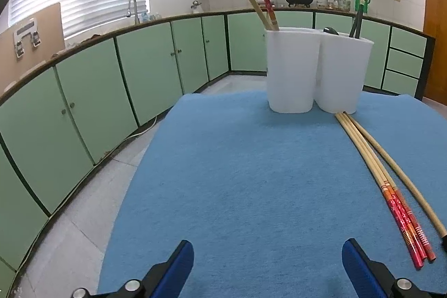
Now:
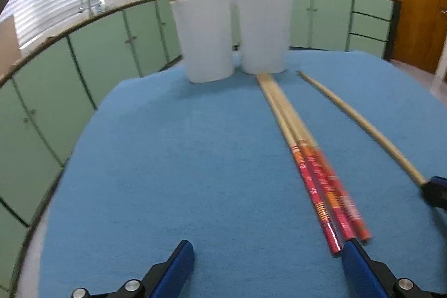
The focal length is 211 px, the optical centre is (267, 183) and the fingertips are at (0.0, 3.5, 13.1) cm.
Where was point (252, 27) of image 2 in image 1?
[334, 68]
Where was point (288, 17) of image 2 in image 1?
[366, 65]
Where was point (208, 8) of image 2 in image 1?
[301, 44]
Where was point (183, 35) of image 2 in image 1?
[273, 65]
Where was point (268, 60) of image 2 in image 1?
[344, 101]
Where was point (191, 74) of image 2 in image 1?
[275, 103]
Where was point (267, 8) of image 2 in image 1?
[351, 54]
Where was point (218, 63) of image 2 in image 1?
[302, 97]
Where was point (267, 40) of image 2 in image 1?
[347, 83]
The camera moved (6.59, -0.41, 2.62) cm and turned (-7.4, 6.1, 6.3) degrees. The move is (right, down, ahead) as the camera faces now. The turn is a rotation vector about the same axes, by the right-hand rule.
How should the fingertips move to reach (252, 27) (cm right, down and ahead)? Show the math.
Same point in image 1: (334, 68)
Lens distortion: too large to triangulate
Estimated depth: about 20.0 cm
Right of the camera: about -1.9 cm
Down from the camera: about -18.5 cm
Offset = (right, down, depth) - fingertips = (-1.9, -18.5, 20.0) - (0.0, 3.5, 13.1) = (-1.9, -22.0, 6.9) cm
Would closing now pinch that exact spot? no
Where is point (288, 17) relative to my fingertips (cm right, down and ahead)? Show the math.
Same point in image 1: (366, 65)
Lens distortion: too large to triangulate
Estimated depth: about 19.9 cm
Right of the camera: about 2.6 cm
Down from the camera: about -20.4 cm
Offset = (right, down, depth) - fingertips = (2.6, -20.4, 19.9) - (0.0, 3.5, 13.1) = (2.6, -23.9, 6.8) cm
Would closing now pinch that exact spot? no
